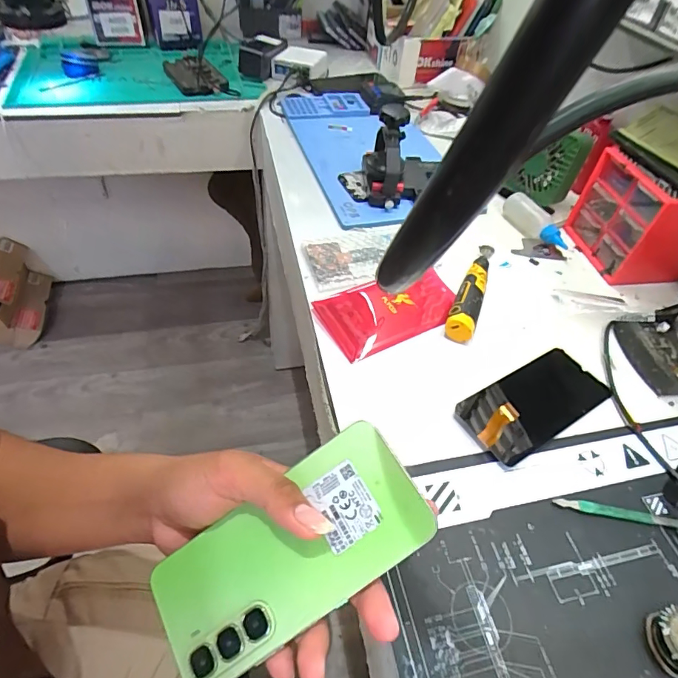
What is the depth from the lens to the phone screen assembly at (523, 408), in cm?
41.8
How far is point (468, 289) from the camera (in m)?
0.511
